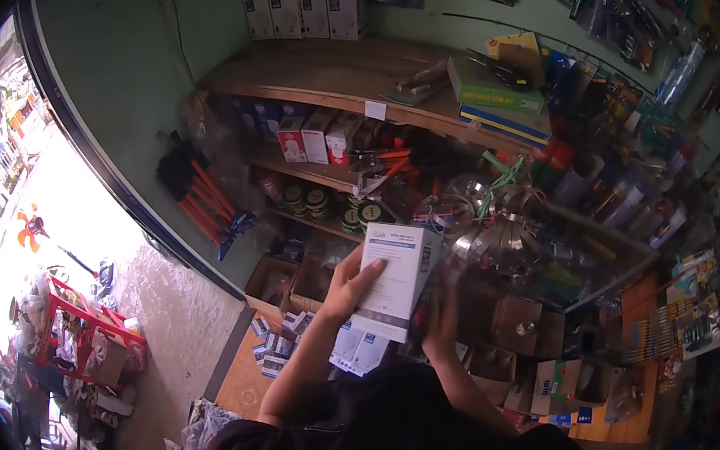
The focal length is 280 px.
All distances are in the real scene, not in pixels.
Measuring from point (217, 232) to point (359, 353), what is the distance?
736 millimetres

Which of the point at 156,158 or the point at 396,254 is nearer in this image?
the point at 396,254

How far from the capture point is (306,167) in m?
0.97

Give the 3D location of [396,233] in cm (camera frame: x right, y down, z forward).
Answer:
(5.8, 1.3, 43.9)

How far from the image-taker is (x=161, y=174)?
2.490 feet

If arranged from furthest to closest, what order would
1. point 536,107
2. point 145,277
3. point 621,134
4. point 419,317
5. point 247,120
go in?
point 145,277
point 247,120
point 621,134
point 536,107
point 419,317

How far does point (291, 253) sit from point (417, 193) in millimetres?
929

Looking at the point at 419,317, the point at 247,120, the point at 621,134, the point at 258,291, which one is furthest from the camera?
the point at 258,291

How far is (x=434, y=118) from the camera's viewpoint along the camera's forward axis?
1.788 ft

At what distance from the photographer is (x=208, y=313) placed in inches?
64.82

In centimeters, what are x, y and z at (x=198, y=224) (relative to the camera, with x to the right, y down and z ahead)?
(-61.1, 0.0, 91.9)

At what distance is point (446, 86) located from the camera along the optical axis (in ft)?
1.88

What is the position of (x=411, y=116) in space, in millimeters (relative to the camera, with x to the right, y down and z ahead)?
(111, -237, 564)

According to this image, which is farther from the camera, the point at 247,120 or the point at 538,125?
the point at 247,120

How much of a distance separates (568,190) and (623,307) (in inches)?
43.90

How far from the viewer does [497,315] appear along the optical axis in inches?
52.35

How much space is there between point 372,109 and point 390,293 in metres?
0.41

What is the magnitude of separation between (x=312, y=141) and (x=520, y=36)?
2.499 ft

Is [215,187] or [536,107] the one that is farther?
[215,187]

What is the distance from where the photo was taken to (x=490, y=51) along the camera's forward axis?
0.69 m

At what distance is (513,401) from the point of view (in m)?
1.12

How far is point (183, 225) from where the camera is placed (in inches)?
34.75

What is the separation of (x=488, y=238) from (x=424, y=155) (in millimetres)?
382
